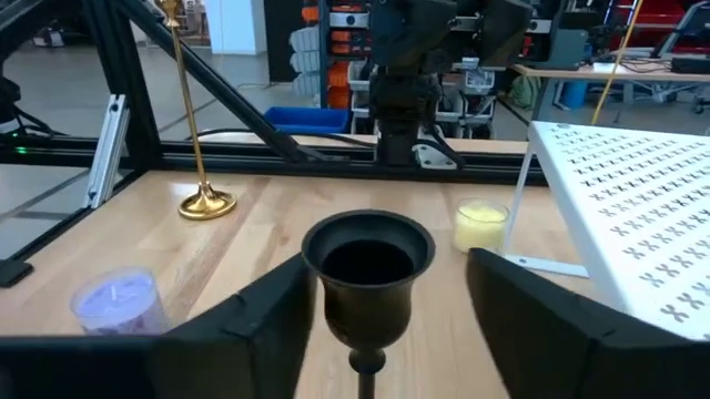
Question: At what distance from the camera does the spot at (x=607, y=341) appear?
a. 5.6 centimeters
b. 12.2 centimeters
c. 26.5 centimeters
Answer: a.

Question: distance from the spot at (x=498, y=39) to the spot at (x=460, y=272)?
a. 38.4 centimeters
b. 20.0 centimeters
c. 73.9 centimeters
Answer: b.

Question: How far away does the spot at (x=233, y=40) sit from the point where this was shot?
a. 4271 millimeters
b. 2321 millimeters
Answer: a.

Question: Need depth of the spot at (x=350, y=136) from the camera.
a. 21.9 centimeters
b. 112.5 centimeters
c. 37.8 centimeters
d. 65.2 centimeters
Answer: d.

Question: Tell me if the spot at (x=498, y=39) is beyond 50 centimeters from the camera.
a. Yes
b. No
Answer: b.

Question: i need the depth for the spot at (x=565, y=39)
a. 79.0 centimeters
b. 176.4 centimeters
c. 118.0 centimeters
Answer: b.

